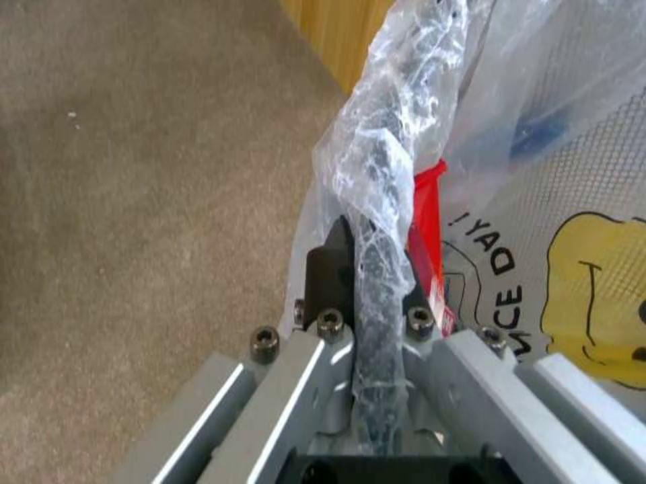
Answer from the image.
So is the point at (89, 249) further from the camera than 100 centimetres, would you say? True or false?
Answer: False.
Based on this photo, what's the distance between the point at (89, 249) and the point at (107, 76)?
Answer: About 30.1 centimetres.
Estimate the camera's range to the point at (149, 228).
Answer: Depth: 53.6 centimetres.
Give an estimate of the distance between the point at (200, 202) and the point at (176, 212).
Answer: My estimate is 4.2 centimetres.
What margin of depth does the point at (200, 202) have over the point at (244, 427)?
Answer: Roughly 49.9 centimetres farther from the camera.
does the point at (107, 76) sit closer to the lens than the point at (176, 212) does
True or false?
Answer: False.
